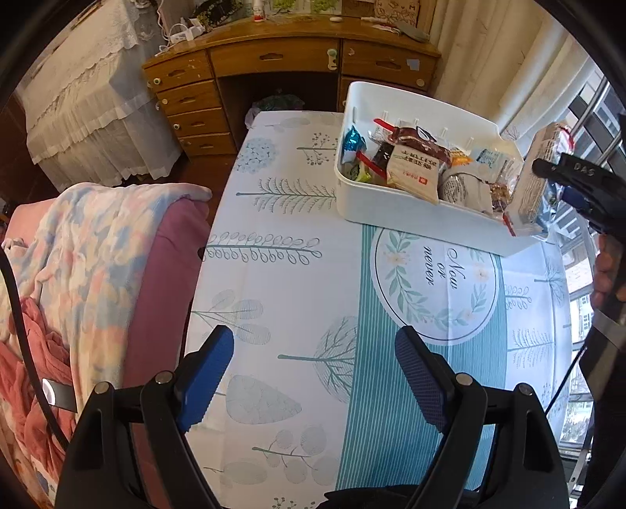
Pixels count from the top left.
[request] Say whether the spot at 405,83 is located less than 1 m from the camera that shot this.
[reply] yes
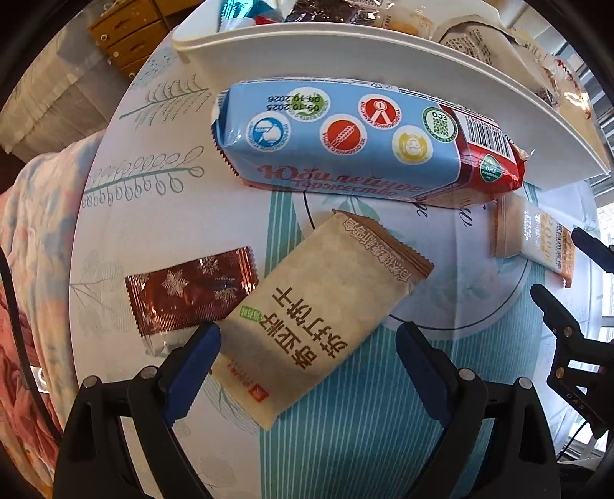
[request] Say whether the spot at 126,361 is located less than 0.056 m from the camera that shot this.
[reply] no
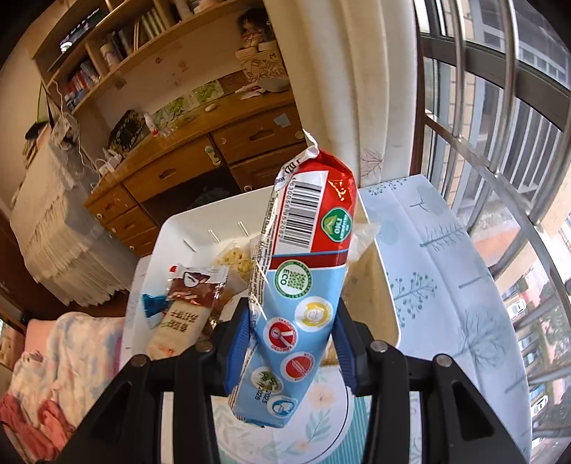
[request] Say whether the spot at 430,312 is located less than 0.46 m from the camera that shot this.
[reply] yes
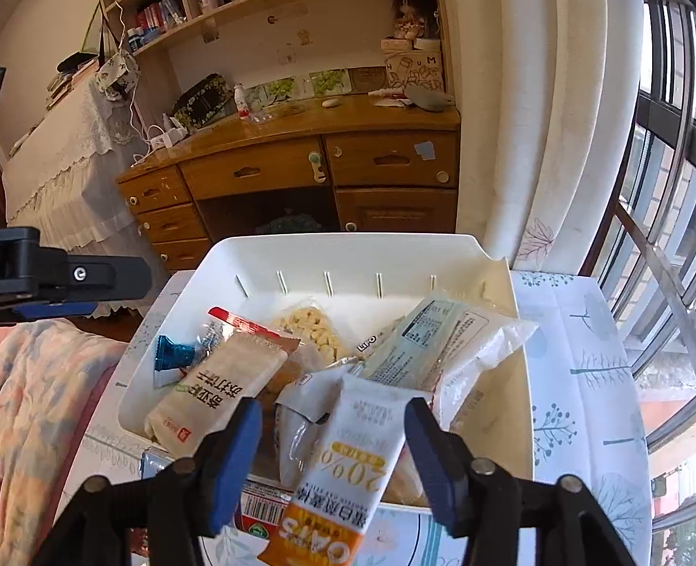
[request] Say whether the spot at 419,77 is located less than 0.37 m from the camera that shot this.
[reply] no
